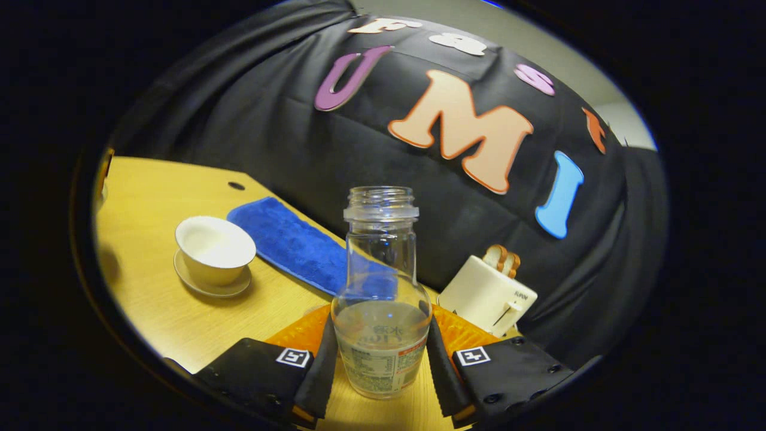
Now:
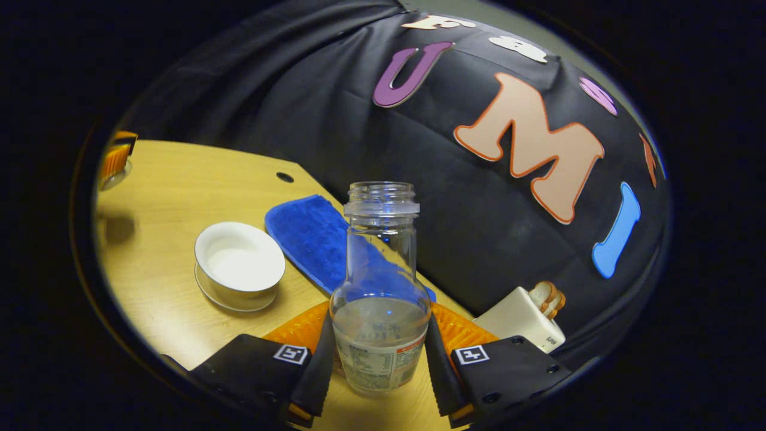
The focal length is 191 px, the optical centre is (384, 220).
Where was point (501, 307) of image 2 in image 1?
[460, 276]
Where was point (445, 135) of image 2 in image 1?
[381, 130]
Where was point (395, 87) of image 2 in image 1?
[335, 91]
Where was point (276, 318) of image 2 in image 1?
[254, 304]
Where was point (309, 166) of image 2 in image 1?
[257, 173]
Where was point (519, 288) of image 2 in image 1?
[473, 257]
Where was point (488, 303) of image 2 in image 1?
[447, 276]
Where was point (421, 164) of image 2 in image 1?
[360, 159]
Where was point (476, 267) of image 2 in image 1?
[427, 244]
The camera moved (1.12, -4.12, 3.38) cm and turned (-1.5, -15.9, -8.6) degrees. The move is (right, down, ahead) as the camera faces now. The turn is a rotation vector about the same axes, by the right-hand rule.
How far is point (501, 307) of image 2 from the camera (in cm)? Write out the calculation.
Same point in image 1: (460, 276)
Lens distortion: too large to triangulate
Estimated depth ≈ 30.2 cm
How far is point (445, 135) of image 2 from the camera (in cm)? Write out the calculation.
Same point in image 1: (381, 130)
Lens distortion: too large to triangulate
Estimated depth ≈ 39.5 cm
